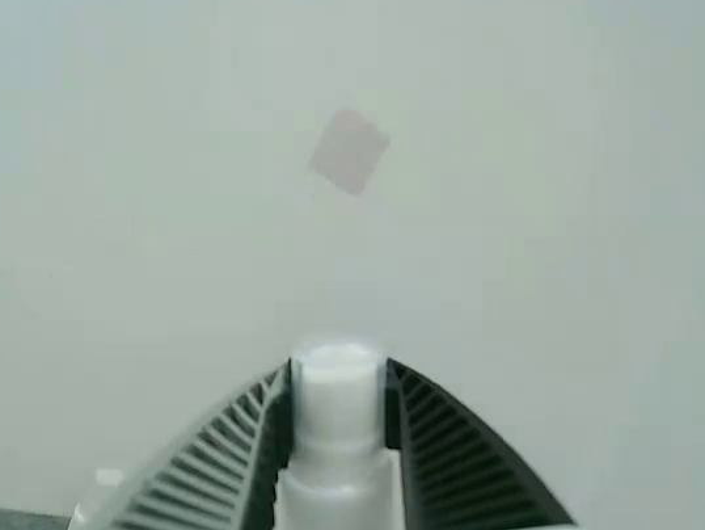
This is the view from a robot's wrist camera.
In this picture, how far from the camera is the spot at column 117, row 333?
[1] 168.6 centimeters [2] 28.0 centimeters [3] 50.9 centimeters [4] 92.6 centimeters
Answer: [3]
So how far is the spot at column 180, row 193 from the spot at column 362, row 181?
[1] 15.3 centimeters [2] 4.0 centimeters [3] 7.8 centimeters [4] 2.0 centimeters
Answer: [1]
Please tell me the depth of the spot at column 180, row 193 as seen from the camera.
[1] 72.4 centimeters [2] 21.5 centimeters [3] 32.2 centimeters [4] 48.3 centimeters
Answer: [4]
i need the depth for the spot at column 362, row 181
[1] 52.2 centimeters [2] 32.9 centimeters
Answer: [1]
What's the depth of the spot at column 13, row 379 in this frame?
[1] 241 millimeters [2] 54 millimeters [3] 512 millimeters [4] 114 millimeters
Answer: [3]
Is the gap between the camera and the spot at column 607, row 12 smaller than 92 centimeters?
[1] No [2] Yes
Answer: [2]
